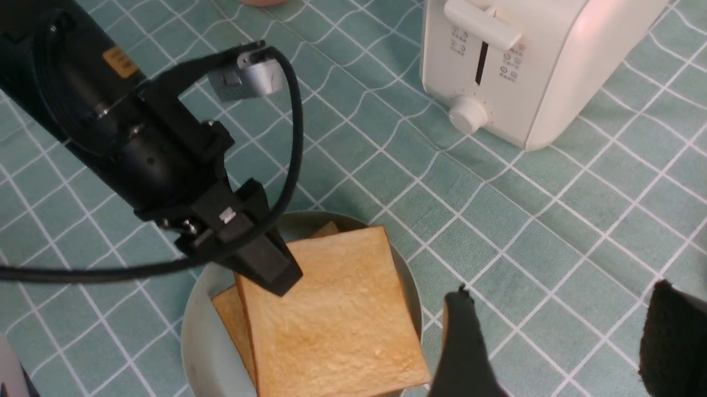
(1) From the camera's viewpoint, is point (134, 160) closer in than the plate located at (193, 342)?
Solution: Yes
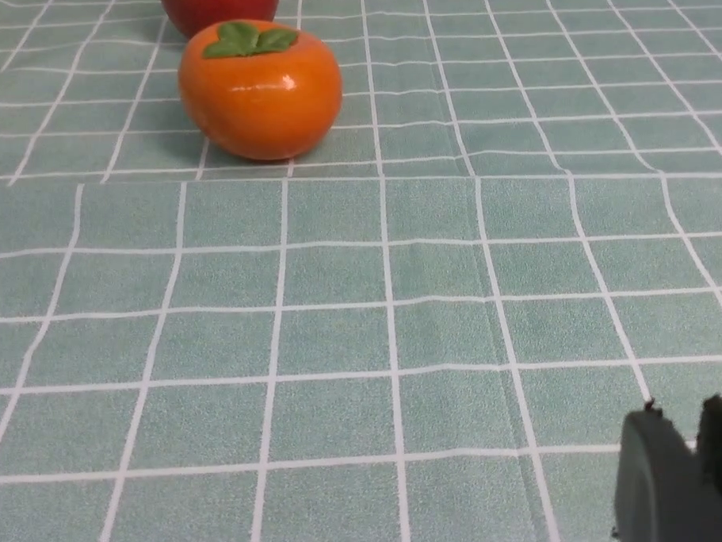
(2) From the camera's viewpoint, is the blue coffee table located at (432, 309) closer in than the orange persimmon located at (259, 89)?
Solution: Yes
